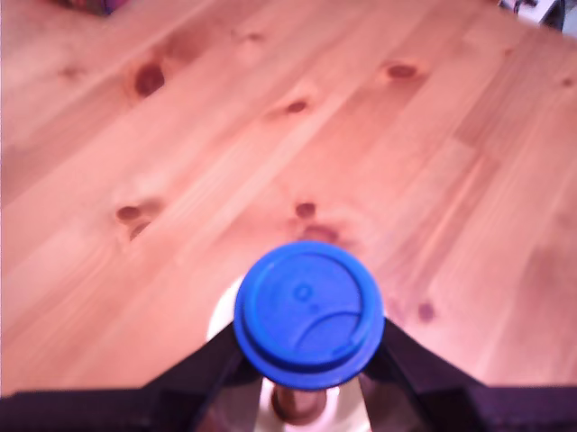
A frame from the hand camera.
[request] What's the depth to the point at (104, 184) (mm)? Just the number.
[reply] 312
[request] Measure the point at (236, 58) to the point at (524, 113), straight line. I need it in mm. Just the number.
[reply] 265
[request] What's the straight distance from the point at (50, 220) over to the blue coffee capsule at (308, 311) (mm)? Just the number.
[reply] 268
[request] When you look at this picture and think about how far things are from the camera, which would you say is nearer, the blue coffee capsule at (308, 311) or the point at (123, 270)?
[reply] blue coffee capsule at (308, 311)
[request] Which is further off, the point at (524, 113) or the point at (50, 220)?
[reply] point at (524, 113)
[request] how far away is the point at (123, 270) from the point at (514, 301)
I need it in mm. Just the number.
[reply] 263
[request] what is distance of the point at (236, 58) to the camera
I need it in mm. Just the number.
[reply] 389
